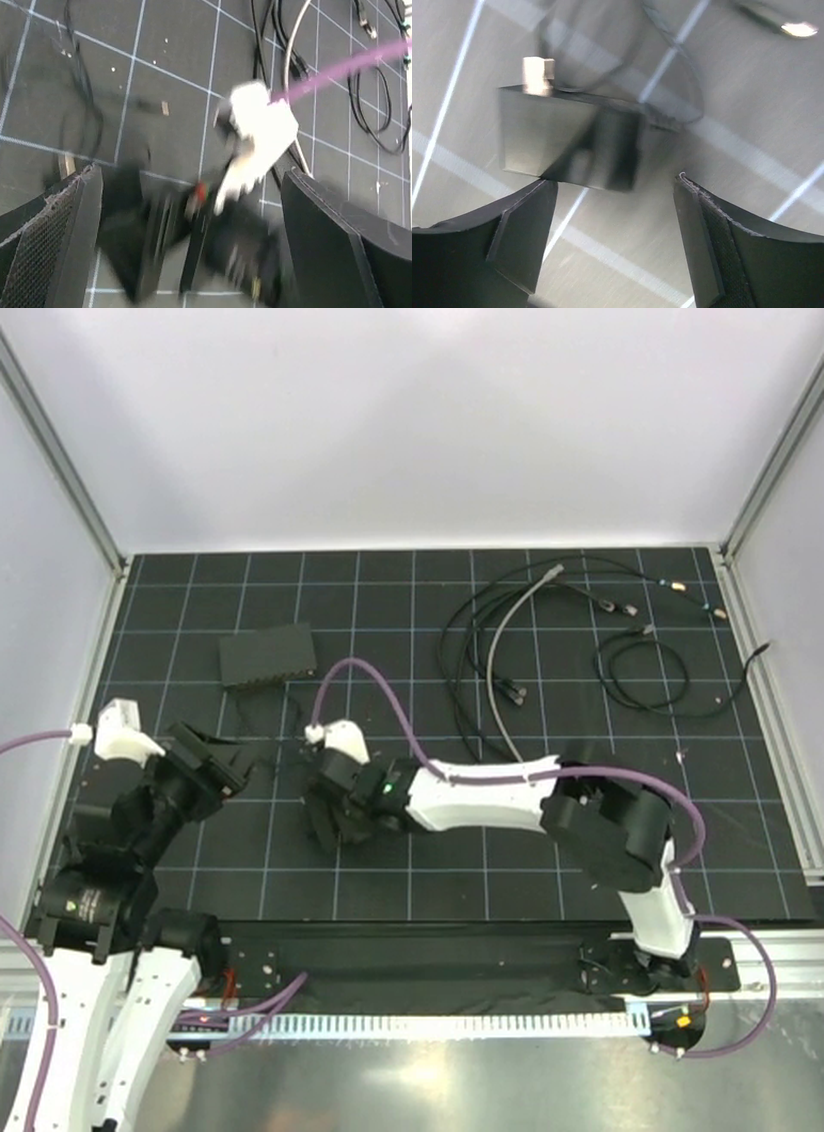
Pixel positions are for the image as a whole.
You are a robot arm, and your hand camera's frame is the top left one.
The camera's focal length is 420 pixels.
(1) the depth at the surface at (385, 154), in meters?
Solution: 0.780 meters or so.
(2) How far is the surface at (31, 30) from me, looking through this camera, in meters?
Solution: Close to 0.338 meters.
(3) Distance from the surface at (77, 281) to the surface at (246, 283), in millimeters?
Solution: About 169 millimeters apart.
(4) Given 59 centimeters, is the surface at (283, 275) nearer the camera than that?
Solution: yes
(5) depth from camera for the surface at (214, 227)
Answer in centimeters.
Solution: Roughly 27.2 centimeters from the viewpoint.
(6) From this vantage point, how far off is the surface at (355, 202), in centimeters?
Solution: Its depth is about 68.5 centimeters.
